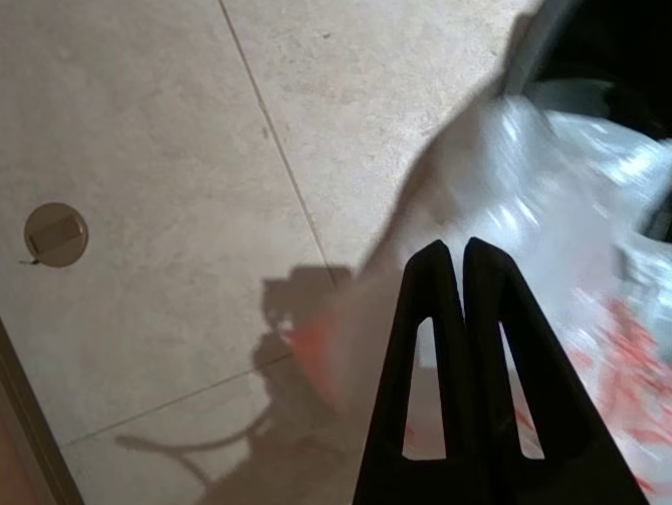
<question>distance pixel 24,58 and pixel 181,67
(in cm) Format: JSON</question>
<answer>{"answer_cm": 13.8}</answer>
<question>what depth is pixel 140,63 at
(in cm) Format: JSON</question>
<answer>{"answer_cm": 60.3}</answer>
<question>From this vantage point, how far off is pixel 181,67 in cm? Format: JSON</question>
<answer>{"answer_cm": 60.0}</answer>
